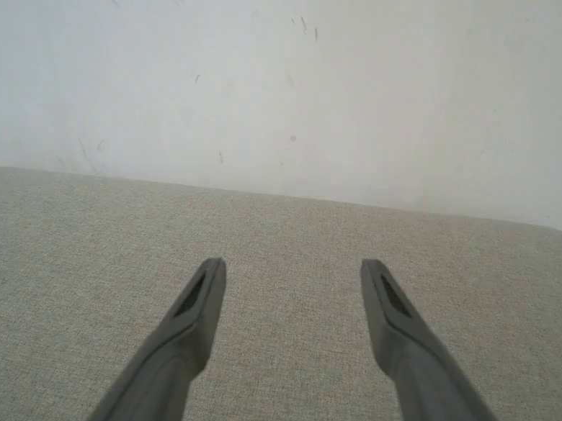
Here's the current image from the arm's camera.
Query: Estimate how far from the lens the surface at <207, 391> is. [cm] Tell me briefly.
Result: From where the picture was taken, the surface at <207, 391> is about 23.3 cm away.
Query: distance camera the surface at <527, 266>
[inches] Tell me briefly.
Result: The camera sees the surface at <527, 266> at a depth of 14.8 in.
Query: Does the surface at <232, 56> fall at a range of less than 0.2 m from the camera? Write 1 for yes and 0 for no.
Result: 0
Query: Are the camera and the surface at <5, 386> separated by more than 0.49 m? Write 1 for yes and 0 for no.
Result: 0
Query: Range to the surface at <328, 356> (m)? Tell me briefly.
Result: The surface at <328, 356> lies at roughly 0.258 m from the camera.
